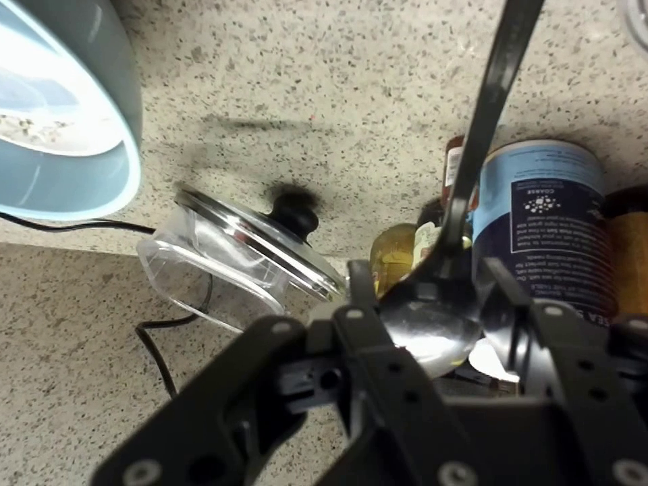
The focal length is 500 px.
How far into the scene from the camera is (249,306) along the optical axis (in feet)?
1.807

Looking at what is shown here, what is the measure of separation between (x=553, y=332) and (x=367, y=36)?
21.4cm

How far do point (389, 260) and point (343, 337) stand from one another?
1.068ft

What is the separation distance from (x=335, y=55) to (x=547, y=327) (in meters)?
0.223

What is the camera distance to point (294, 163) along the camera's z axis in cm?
39.3

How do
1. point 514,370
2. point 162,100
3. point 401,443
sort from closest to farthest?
point 401,443, point 514,370, point 162,100

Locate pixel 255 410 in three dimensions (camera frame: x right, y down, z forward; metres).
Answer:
(-0.014, 0.034, 0.100)

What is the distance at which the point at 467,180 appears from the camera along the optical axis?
153 mm

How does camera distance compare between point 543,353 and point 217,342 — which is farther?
point 217,342

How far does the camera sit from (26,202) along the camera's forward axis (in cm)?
33.2

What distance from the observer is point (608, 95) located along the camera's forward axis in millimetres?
281

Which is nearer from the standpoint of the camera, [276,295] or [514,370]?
[514,370]

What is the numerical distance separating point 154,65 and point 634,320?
0.311 metres

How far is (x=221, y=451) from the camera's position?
0.084 metres

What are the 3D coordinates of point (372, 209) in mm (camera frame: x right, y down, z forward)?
(42, -29, 431)

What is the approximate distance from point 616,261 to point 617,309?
5.8 centimetres

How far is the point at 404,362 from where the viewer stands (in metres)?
0.099

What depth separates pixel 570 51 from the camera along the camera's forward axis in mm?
262

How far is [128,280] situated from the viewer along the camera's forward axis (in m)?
0.599

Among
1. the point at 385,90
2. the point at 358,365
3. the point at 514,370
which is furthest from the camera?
the point at 385,90

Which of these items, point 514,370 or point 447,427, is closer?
point 447,427

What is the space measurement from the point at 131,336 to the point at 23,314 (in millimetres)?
144

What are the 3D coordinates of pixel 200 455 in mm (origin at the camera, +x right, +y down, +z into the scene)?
(-20, 35, 82)
